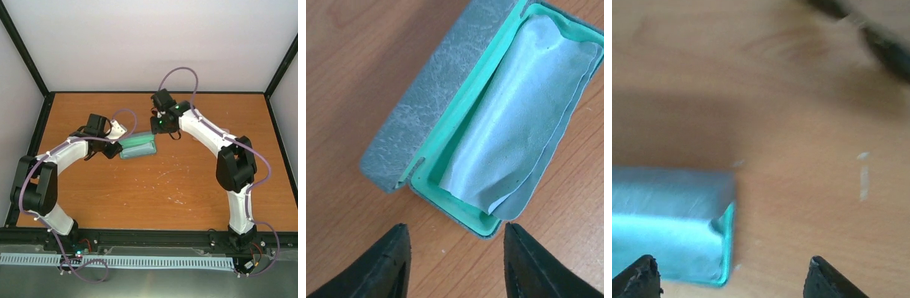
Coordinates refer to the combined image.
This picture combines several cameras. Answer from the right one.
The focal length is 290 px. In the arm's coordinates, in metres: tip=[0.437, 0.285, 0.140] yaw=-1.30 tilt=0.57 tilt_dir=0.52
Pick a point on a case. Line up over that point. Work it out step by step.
Case: pixel (623, 191)
Spot straight below the gripper: (760, 222)
Gap right in the image ≈ -0.063 m
Gap up in the image ≈ 0.025 m
Image right, in the arm's axes = (cos(yaw), sin(yaw)) = (cos(-1.30), sin(-1.30)) = (0.267, -0.964)
Image up, in the arm's axes = (-sin(yaw), cos(yaw)) = (0.964, 0.267)
Move = gap right × image right + gap up × image up = -0.063 × (0.267, -0.964) + 0.025 × (0.964, 0.267) = (0.007, 0.067) m
Target = tip + move = (0.437, 0.285) + (0.007, 0.067) = (0.444, 0.352) m
Distance to move = √(0.007² + 0.067²) = 0.067 m
Lined up already (within 0.02 m)? 0.067 ≥ 0.02, so no
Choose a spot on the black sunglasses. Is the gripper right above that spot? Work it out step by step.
Black sunglasses: pixel (885, 53)
Spot straight below the gripper: (760, 222)
Gap right in the image ≈ 0.079 m
Gap up in the image ≈ 0.104 m
Image right, in the arm's axes = (cos(yaw), sin(yaw)) = (cos(-1.30), sin(-1.30)) = (0.267, -0.964)
Image up, in the arm's axes = (-sin(yaw), cos(yaw)) = (0.964, 0.267)
Move = gap right × image right + gap up × image up = 0.079 × (0.267, -0.964) + 0.104 × (0.964, 0.267) = (0.121, -0.048) m
Target = tip + move = (0.437, 0.285) + (0.121, -0.048) = (0.558, 0.237) m
Distance to move = √(0.121² + (-0.048)²) = 0.130 m
Lined up (within 0.02 m)? 0.130 ≥ 0.02, so no
